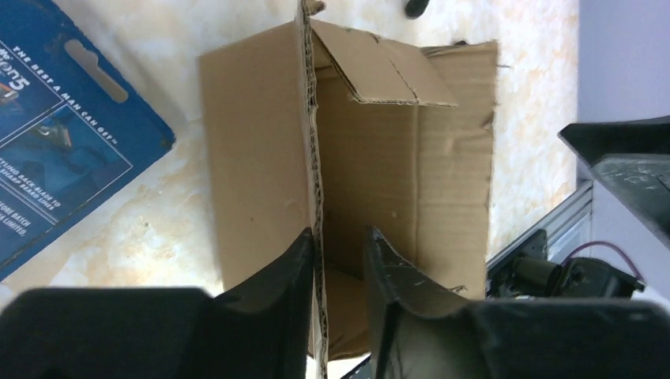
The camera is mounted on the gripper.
how far ahead along the gripper direction is the box at (348, 141)
Give it in meters.
0.115

Work out how far left or right the box at (348, 141) is from the claw. Give it in meters. Positive means left.
-0.005

